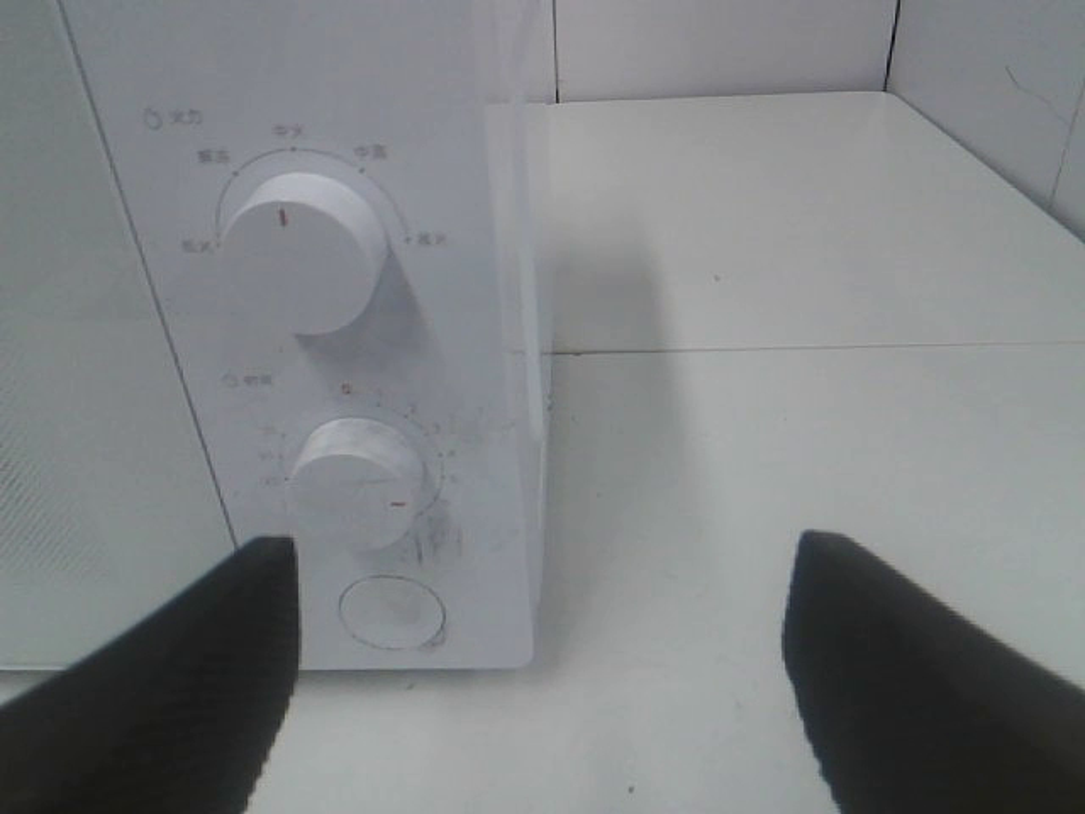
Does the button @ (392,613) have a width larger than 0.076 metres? no
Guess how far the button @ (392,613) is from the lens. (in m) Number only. 0.29
